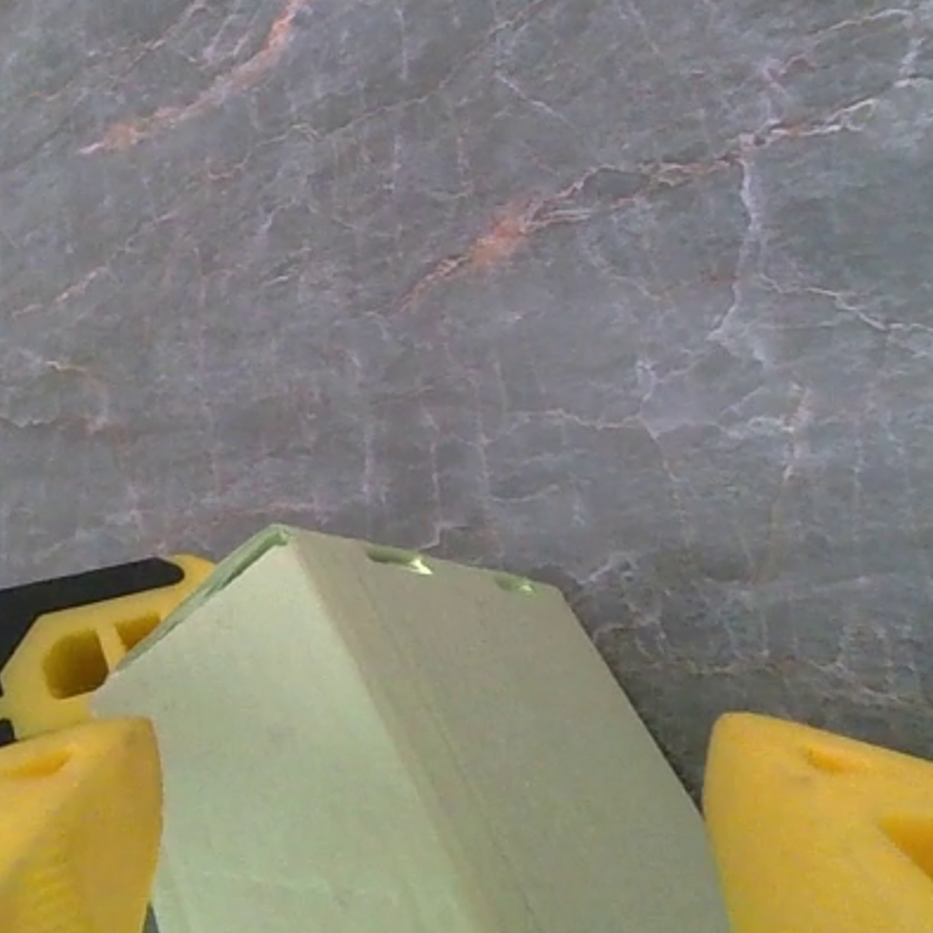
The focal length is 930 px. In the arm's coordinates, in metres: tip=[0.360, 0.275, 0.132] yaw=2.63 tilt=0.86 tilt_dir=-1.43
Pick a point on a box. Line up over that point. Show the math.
Box: pixel (421, 797)
Spot straight below the gripper: (755, 675)
Offset right in the image ≈ -0.011 m
Offset up in the image ≈ -0.007 m
Image right, in the arm's axes = (cos(yaw), sin(yaw)) = (cos(2.63), sin(2.63)) = (-0.872, 0.490)
Image up, in the arm's axes = (-sin(yaw), cos(yaw)) = (-0.490, -0.872)
Move = offset right · image right + offset up · image up = -0.011 · (-0.872, 0.490) + (-0.007) · (-0.490, -0.872) = (0.013, 0.001) m
New position = tip + move = (0.360, 0.275) + (0.013, 0.001) = (0.373, 0.276) m
Distance to move = √(0.013² + 0.001²) = 0.013 m
Already lined up (within 0.02 m)? 0.013 < 0.02, so yes
